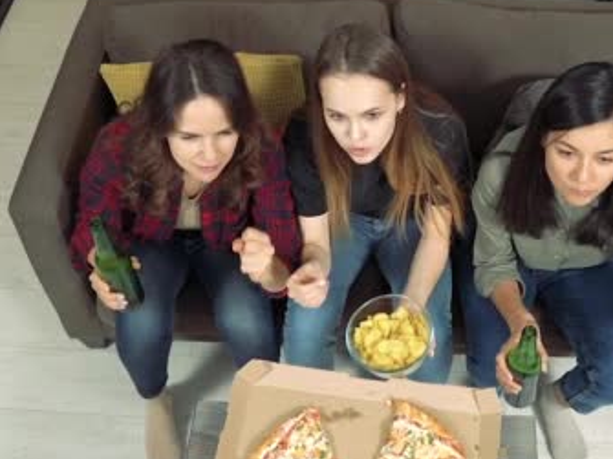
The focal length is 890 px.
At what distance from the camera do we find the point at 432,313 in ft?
6.11

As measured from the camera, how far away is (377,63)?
1.51 meters

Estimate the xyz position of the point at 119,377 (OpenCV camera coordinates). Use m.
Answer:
(-0.46, 0.37, 2.23)

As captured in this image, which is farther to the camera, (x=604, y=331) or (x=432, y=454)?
(x=604, y=331)

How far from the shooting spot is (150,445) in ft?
6.70

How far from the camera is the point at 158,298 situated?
1.88 m

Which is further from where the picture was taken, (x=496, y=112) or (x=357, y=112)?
(x=496, y=112)

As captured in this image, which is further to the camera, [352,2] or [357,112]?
[352,2]

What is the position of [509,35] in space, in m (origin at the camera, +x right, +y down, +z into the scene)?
(0.44, -0.42, 1.91)

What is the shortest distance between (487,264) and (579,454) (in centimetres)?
54

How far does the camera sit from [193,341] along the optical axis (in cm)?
223

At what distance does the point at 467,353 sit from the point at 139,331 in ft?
2.29

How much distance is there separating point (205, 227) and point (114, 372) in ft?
1.97

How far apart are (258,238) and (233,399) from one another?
34cm

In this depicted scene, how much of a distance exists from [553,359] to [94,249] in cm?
114

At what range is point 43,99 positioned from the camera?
2935 mm

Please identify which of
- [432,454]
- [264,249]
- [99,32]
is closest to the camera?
[432,454]

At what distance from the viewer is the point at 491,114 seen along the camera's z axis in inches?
79.1

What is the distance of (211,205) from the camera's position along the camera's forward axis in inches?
71.0

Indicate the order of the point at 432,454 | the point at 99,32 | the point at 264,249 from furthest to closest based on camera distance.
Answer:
the point at 99,32 → the point at 264,249 → the point at 432,454

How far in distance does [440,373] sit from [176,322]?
61cm

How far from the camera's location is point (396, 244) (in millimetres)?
1922

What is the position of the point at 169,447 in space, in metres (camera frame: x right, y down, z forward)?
(-0.31, 0.49, 2.03)
